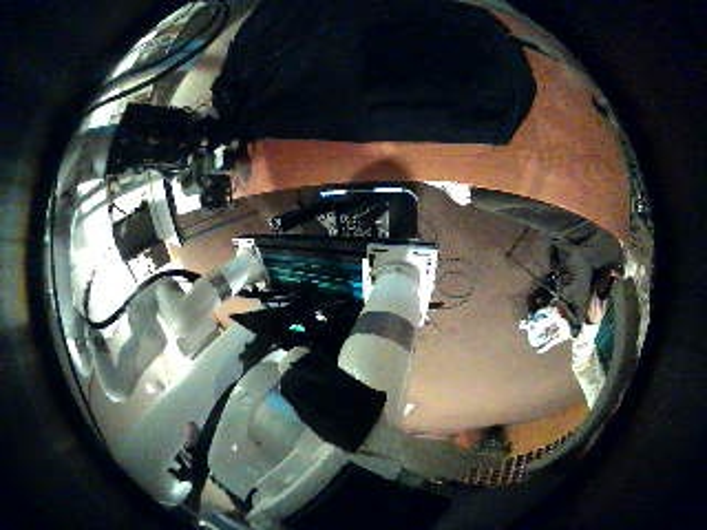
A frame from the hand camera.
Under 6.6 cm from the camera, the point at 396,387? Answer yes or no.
No.
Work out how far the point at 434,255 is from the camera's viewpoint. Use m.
0.271 m.
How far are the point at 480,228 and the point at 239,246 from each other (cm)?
114.8 cm.
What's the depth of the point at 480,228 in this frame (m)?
0.774 m.
